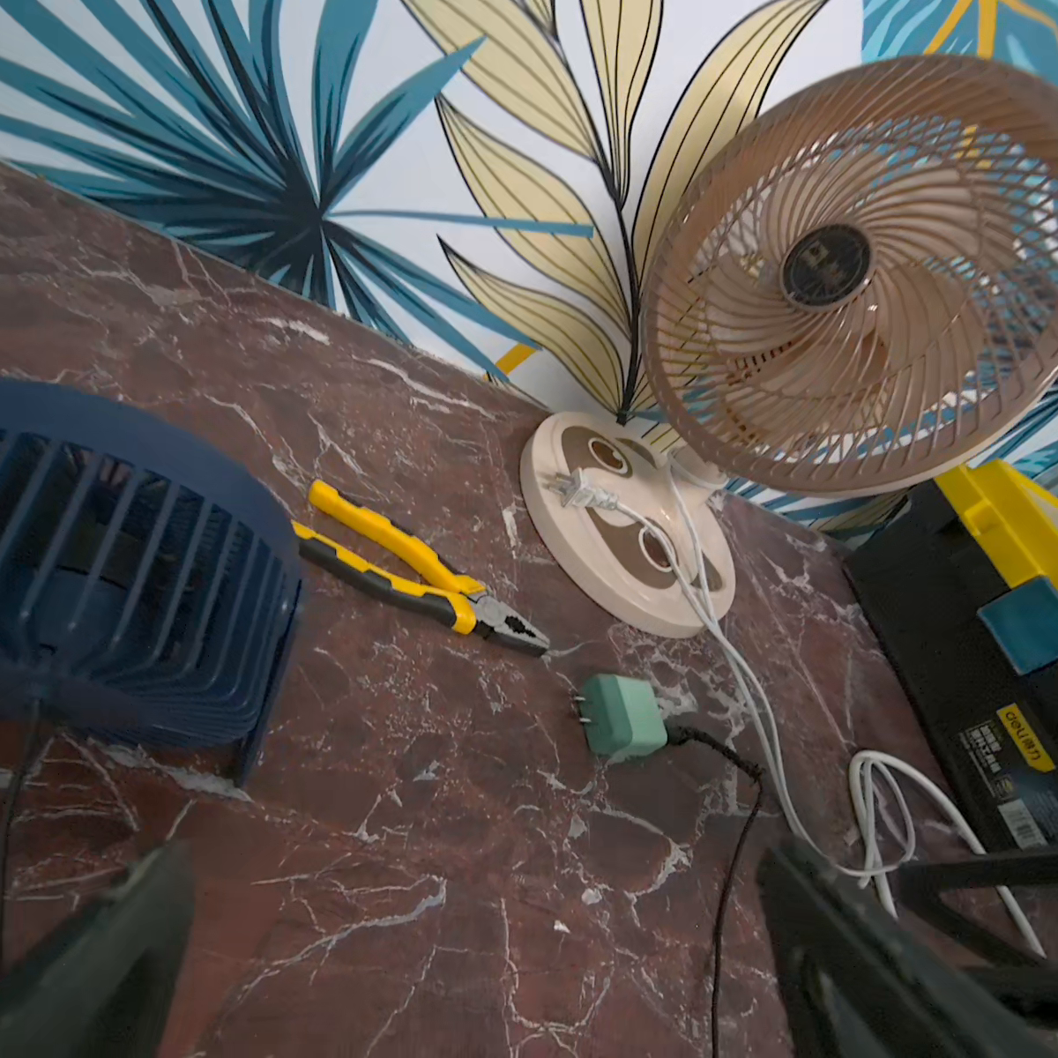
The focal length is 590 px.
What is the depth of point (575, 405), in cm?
62.3
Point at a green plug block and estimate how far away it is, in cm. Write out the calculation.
Pixel: (620, 707)
Edges: (584, 725), (658, 706)
Size in the image = sqrt((658 - 584)^2 + (725 - 706)^2) = 76 px
Physical size: about 4.9 cm
Distance = focal length * physical size / size in the image = 590 * 4.9 / 76 = 38.0 cm
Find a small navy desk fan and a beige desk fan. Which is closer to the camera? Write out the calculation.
Small navy desk fan: at (44, 556), depth: about 15.1 cm
Beige desk fan: at (878, 270), depth: about 33.0 cm
Compare the depths: 15.1 < 33.0
Closer to the camera: small navy desk fan
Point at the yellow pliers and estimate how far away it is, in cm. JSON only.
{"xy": [455, 600], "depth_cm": 35.9}
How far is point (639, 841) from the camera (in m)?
0.345
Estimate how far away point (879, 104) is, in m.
0.346
